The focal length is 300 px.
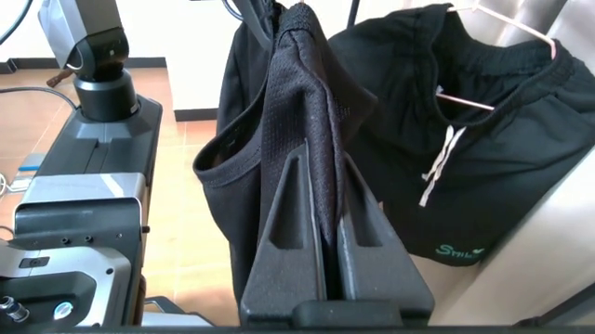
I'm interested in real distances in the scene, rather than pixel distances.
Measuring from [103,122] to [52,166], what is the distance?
100mm

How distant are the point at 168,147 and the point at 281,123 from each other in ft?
5.425

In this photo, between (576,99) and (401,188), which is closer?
(576,99)

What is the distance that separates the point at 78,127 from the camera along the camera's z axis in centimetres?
46.9

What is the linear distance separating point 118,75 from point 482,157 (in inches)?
22.80

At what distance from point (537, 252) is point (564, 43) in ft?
1.131

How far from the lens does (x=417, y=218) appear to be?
0.587 m

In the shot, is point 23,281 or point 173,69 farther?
point 173,69

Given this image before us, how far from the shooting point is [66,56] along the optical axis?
40.0 cm

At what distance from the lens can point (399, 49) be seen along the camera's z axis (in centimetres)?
45.5

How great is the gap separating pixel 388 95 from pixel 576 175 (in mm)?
297

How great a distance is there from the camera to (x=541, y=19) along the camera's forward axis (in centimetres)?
45.0

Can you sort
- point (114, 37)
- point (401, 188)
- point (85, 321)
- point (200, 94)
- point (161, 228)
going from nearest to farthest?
point (85, 321), point (114, 37), point (401, 188), point (161, 228), point (200, 94)

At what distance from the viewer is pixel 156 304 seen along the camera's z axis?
850mm

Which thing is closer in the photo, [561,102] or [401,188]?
[561,102]

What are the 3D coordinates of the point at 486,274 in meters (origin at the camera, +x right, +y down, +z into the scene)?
(0.391, 0.218, 0.606)

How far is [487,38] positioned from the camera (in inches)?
20.44

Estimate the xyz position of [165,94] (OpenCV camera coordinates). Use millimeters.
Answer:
(-820, -466, 1871)

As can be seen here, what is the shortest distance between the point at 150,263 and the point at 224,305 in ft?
1.118

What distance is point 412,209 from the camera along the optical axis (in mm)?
575

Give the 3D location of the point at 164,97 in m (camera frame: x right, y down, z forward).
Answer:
(-0.813, -0.435, 1.841)

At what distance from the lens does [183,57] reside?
5.287ft

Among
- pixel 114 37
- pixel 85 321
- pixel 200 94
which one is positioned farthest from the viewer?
pixel 200 94
